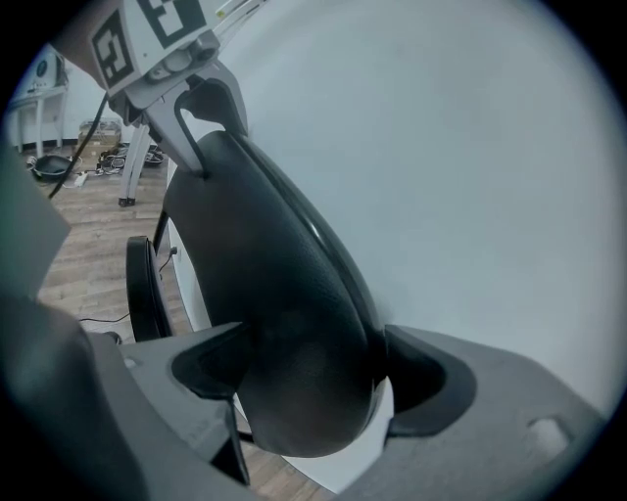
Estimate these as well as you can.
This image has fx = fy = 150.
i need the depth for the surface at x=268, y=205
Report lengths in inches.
3.8
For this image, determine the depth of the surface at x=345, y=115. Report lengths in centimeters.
11.5
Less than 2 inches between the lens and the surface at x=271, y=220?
no
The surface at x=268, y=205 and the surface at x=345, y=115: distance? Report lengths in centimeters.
12.3
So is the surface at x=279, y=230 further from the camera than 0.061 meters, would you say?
yes
